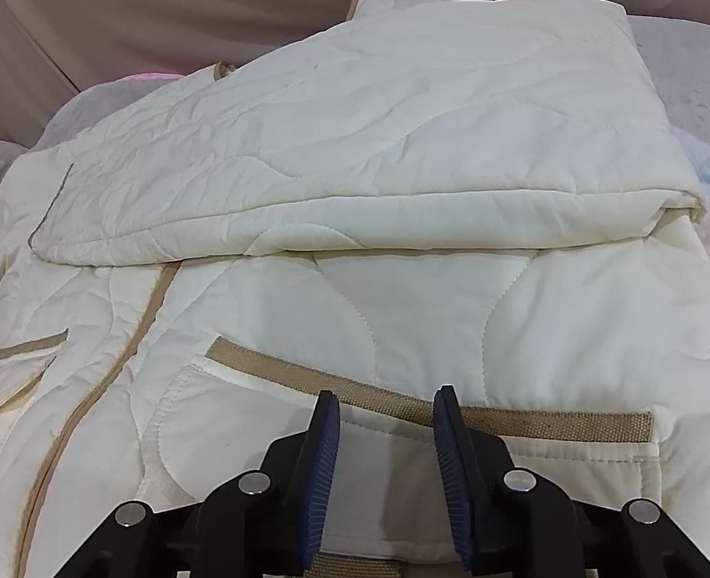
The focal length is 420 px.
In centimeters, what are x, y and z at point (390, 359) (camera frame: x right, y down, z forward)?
(1.1, 2.3, 13.5)

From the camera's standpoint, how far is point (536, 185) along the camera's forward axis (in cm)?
13.7

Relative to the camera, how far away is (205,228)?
20.2 centimetres

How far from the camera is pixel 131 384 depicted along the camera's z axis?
6.55 inches

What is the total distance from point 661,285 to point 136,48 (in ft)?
1.67

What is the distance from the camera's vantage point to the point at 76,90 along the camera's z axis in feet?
1.37

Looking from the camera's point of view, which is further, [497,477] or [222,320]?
[222,320]

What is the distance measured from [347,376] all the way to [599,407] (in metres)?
0.08

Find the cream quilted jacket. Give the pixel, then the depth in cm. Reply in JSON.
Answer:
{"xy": [360, 307], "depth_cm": 15.0}

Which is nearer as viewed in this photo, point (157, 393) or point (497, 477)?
point (497, 477)

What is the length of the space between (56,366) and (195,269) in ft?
0.35

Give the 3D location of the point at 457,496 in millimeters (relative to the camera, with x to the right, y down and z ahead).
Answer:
(21, 43, 78)

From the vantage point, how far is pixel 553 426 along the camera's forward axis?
4.15 inches

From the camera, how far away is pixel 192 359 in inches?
6.43

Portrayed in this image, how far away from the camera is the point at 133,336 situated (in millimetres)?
188

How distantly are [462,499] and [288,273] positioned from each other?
0.12 metres

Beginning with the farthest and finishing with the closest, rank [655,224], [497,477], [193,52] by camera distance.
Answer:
[193,52] → [655,224] → [497,477]

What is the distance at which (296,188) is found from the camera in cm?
18.0
